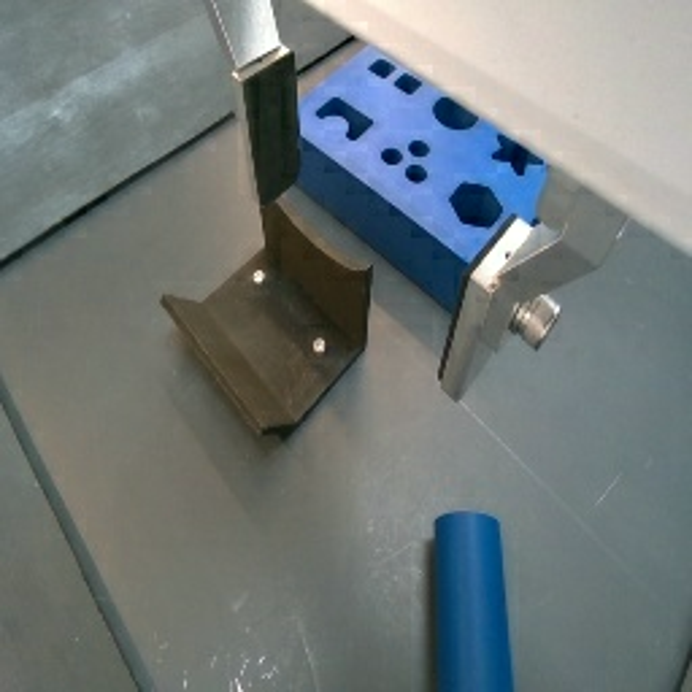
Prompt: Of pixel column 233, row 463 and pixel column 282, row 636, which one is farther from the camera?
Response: Pixel column 233, row 463.

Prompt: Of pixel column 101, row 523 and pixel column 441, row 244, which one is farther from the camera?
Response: Pixel column 441, row 244.

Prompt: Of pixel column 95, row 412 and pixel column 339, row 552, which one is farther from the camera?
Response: Pixel column 95, row 412.

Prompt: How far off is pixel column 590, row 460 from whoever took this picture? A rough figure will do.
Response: 30 cm.

